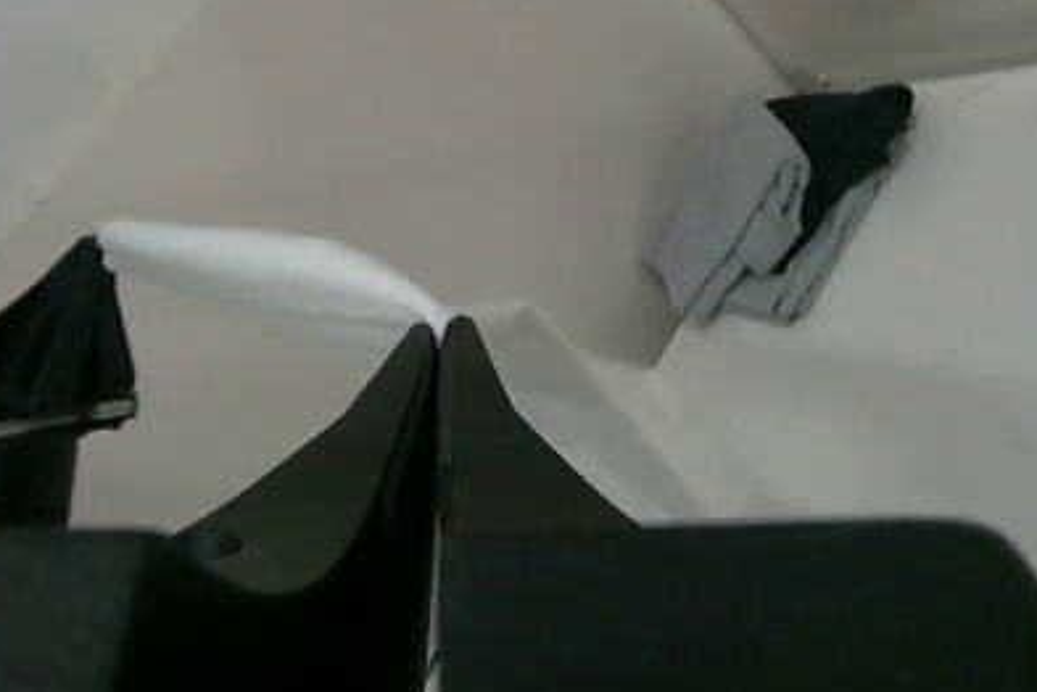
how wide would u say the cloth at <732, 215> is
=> 0.192 metres wide.
